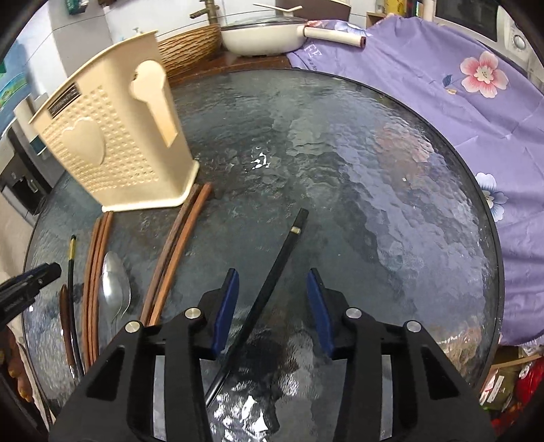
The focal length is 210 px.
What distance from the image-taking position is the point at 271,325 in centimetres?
12.7

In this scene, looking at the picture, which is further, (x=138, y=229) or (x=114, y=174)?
(x=138, y=229)

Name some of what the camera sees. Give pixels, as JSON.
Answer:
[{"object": "lidded pan", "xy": [265, 35]}]

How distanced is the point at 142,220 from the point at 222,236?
0.096m

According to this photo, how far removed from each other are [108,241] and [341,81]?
47.9cm

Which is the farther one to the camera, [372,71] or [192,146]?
[372,71]

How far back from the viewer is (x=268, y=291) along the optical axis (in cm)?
13.9

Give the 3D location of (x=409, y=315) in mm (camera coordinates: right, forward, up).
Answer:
(101, 117, -70)

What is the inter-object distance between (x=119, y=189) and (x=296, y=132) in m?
0.215

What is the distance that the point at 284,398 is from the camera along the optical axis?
9.8 cm

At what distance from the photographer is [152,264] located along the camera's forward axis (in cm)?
16.0

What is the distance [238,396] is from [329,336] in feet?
0.299

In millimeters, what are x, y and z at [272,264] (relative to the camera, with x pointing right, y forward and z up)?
(0, 153, -33)

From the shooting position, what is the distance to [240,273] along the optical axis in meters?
0.151

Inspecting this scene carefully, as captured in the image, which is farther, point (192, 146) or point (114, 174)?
point (192, 146)

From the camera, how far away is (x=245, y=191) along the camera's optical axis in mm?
195

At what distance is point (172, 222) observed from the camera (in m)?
0.183

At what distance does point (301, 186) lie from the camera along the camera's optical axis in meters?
0.191
